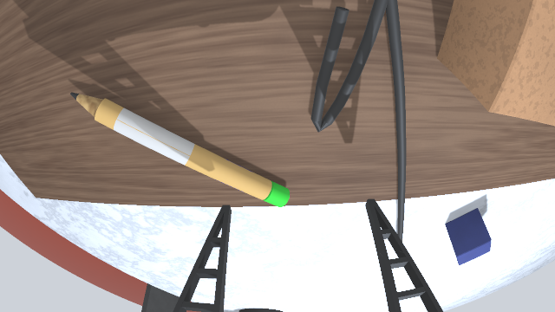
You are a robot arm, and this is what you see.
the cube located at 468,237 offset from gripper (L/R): right 161mm
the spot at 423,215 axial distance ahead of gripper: 28mm
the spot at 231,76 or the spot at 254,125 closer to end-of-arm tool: the spot at 254,125
